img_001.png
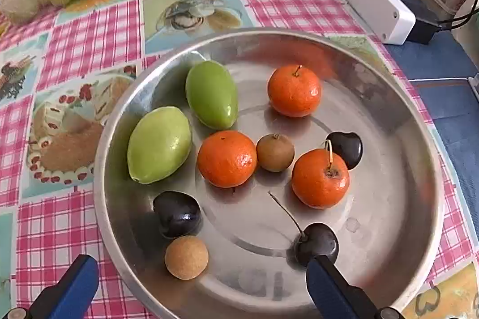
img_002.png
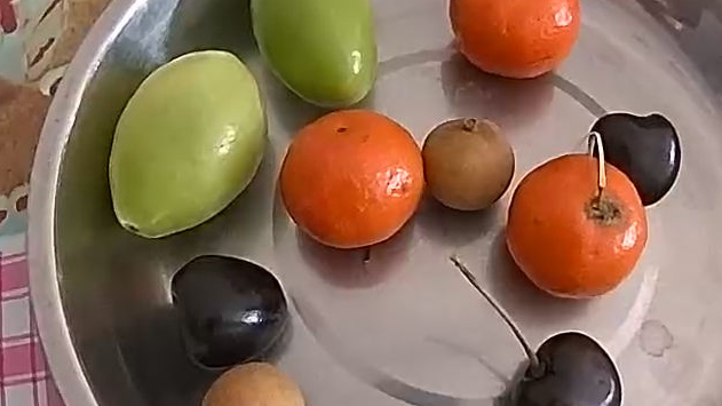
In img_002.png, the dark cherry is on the left.
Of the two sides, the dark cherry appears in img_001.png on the right.
